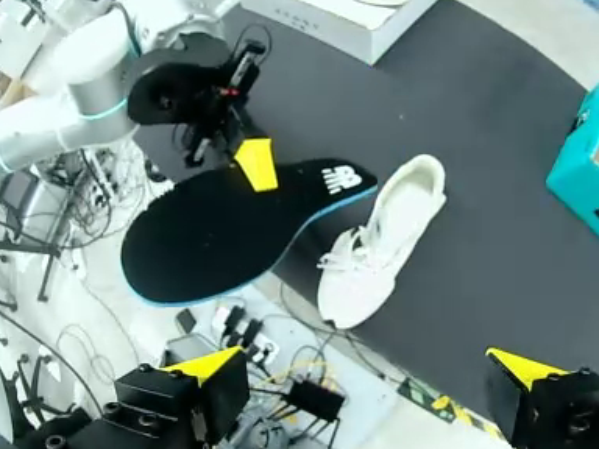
1. Looking at this photo, what's the depth of the spot at pixel <482, 176> in m?
0.504 m
2. Could you tell me how far apart the spot at pixel <496, 13> and the spot at pixel <540, 123> really are in m?
1.455 m
3. Find the real distance, not the image one, between the spot at pixel <482, 176> and the spot at pixel <474, 127>. Use m.
0.098 m
4. From the camera's point of view, how much farther is the spot at pixel <496, 13> than the spot at pixel <172, 136> in m?
0.699 m
